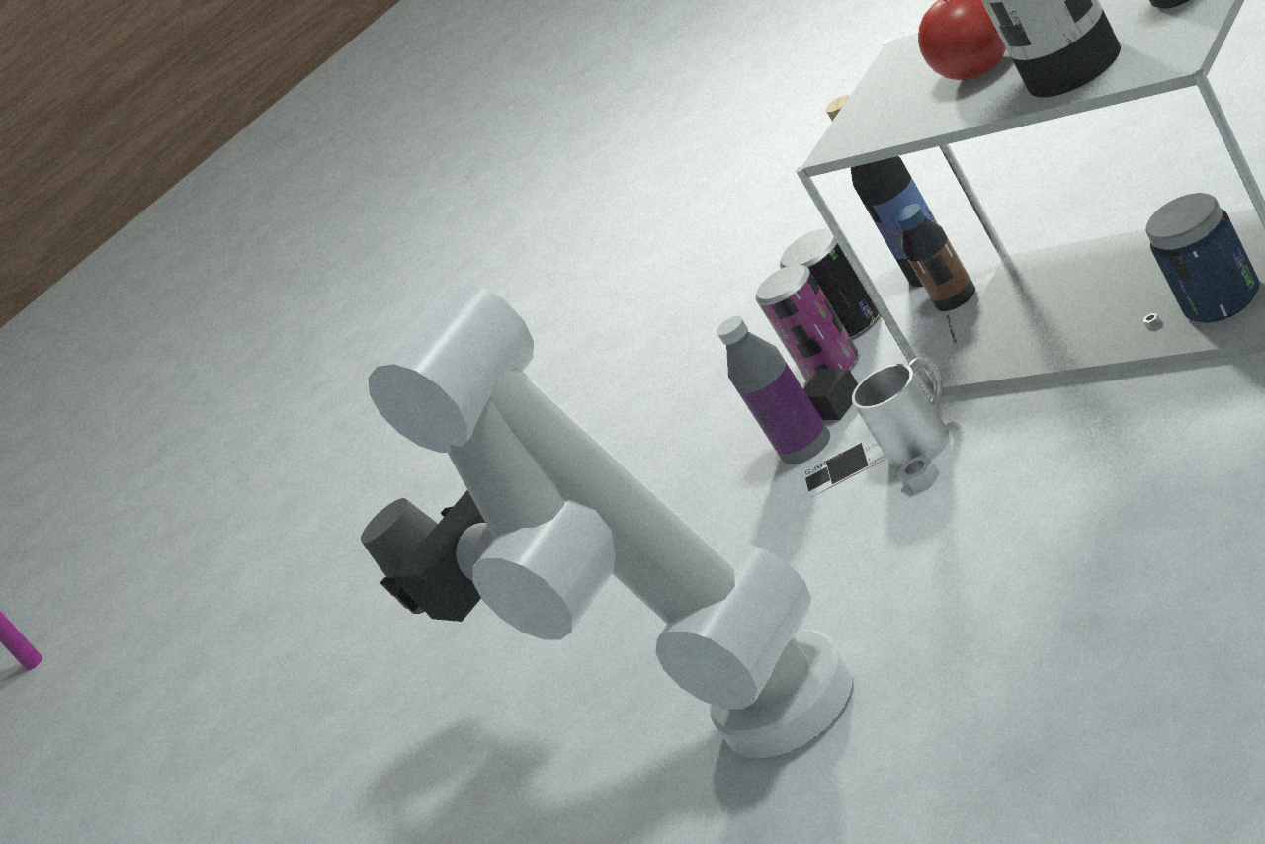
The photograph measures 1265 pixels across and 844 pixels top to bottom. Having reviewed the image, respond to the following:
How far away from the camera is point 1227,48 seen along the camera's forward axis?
91.09 inches

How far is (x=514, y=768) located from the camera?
194.5 centimetres

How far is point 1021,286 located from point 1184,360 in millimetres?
281

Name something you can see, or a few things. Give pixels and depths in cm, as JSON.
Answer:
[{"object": "card", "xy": [843, 465], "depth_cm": 205.3}, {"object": "jar", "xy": [1202, 258], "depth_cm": 183.9}]

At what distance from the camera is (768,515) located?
6.750ft

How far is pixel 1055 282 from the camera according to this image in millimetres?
2092

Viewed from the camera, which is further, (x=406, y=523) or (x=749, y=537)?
(x=749, y=537)

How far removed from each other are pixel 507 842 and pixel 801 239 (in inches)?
30.41

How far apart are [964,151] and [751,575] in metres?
0.931

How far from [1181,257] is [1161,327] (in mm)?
100

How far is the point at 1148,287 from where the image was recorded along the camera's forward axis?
6.530ft

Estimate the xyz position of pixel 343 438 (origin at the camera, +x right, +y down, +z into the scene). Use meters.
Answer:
(-0.401, 0.023, 2.803)

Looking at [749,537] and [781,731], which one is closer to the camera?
[781,731]

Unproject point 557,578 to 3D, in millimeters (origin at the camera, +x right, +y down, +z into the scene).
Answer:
(-61, 127, 1642)

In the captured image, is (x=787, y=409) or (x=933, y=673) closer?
(x=933, y=673)

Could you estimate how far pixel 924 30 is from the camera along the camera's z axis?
1860mm

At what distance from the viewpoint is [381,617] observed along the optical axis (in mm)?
2331

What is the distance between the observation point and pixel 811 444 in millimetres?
2093
